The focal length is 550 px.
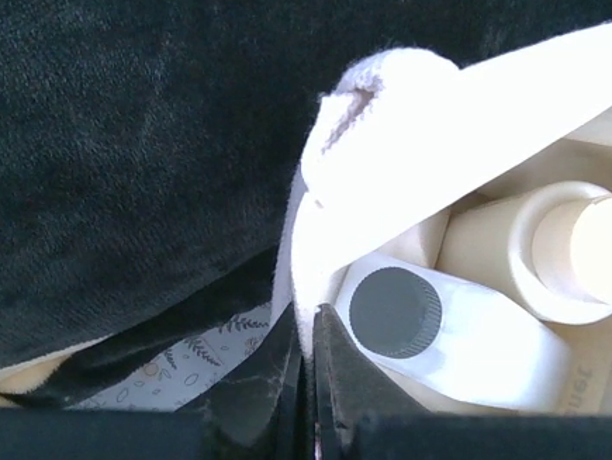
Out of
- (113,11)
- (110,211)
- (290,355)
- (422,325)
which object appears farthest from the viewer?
(422,325)

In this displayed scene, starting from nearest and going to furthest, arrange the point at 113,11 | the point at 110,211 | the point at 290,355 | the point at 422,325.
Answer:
the point at 290,355, the point at 113,11, the point at 110,211, the point at 422,325

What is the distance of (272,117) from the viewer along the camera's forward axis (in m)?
0.180

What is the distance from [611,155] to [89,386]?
281mm

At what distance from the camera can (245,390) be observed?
0.282ft

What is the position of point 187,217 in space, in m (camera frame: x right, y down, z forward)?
(-0.042, -0.004, 0.195)

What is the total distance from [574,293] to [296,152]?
0.135 m

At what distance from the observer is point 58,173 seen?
16.2 centimetres

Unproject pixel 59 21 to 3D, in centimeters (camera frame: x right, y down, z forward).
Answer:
(-6.3, -5.3, 14.2)

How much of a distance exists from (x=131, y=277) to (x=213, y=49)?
0.095 metres

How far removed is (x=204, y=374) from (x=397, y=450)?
1.130 feet

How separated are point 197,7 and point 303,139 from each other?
5.7 cm

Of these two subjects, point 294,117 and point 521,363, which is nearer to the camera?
point 294,117

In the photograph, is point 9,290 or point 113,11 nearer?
point 113,11

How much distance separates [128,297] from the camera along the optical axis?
21.9 centimetres

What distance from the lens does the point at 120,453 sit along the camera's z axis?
0.105 ft

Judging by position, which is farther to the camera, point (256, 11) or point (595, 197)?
point (595, 197)

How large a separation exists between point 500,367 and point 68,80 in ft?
0.628

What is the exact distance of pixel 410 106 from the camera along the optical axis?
4.14 inches

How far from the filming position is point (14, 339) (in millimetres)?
207

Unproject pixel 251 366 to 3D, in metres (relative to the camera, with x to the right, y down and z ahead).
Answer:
(-0.010, 0.024, 0.097)

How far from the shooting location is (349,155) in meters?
0.107

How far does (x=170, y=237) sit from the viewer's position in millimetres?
200
